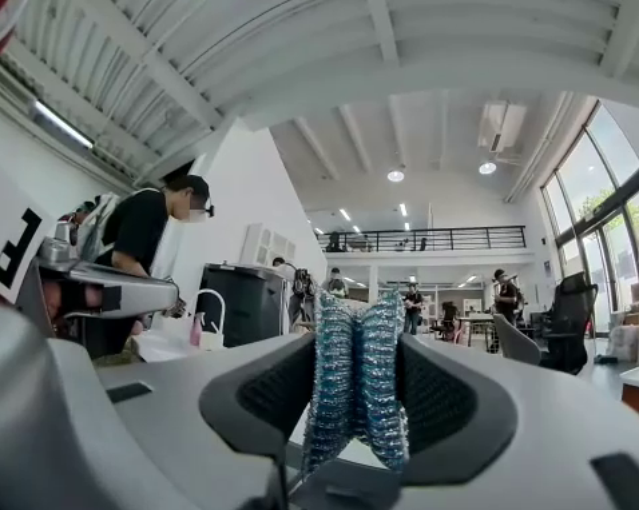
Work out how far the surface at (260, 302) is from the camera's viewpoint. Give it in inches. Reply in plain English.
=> Relative to the camera, the surface at (260, 302) sits at a depth of 57.4 inches.
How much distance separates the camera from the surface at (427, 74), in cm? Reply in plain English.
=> In this image, the depth of the surface at (427, 74) is roughly 95.5 centimetres.
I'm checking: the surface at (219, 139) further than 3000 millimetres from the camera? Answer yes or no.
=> No
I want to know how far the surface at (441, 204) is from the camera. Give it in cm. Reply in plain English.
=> The distance from the camera to the surface at (441, 204) is 589.5 centimetres.
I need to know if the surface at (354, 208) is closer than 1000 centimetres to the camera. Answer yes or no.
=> Yes
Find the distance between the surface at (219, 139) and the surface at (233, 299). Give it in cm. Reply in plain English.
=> From the surface at (219, 139) to the surface at (233, 299) it is 138.6 centimetres.
